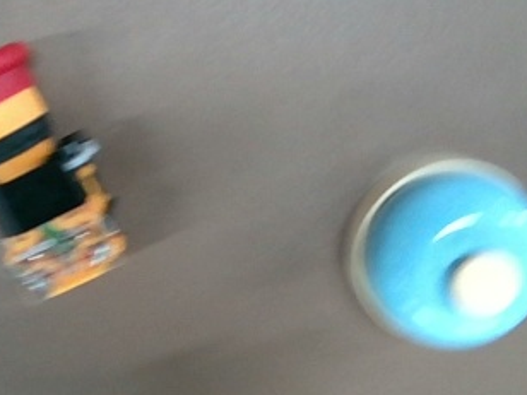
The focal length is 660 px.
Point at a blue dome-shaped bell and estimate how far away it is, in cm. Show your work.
Pixel: (450, 248)
Edge pixels: (416, 169), (485, 342)
Size in the image = √((485 − 416)² + (342 − 169)²) = 186 px
Actual size ≈ 6.0 cm
Distance = focal length × actual size / size in the image = 660 × 6.0 / 186 = 21.3 cm
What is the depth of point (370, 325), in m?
0.245
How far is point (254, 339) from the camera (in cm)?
24.6
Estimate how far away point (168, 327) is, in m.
0.244
